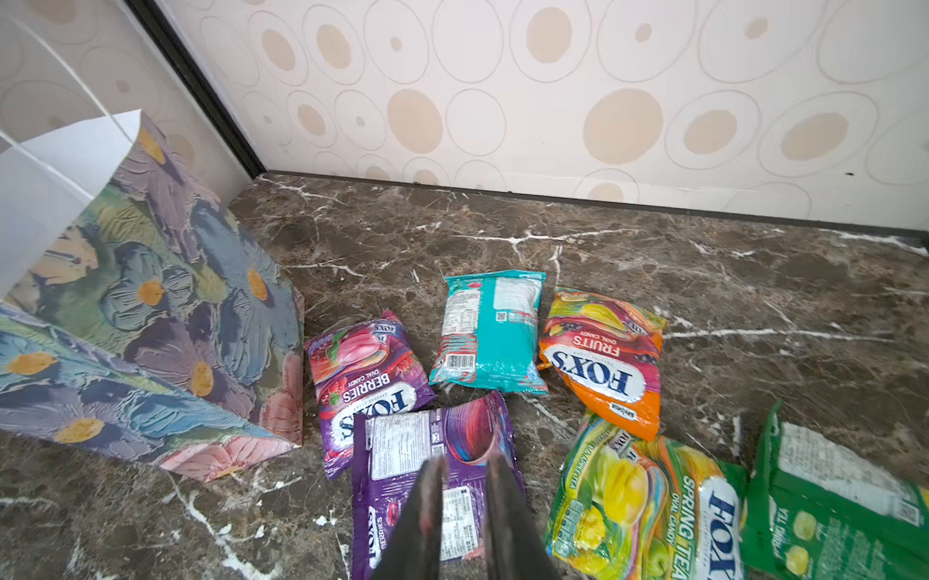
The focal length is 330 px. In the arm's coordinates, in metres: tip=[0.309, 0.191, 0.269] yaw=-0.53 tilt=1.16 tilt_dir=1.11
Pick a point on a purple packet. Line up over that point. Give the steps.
Purple packet: pixel (402, 441)
Spot straight below the gripper: (506, 540)
Error right in the image ≈ -0.093 m
Error up in the image ≈ 0.074 m
Image right, in the arm's axes = (cos(yaw), sin(yaw)) = (cos(-0.53), sin(-0.53)) = (0.863, -0.506)
Image up, in the arm's axes = (-sin(yaw), cos(yaw)) = (0.506, 0.863)
Move = error right · image right + error up · image up = -0.093 · (0.863, -0.506) + 0.074 · (0.506, 0.863) = (-0.043, 0.111) m
New position = tip + move = (0.309, 0.191) + (-0.043, 0.111) = (0.266, 0.302) m
Length of the move = √((-0.043)² + 0.111²) = 0.119 m
Lined up before moving (within 0.02 m)? 0.119 ≥ 0.02, so no
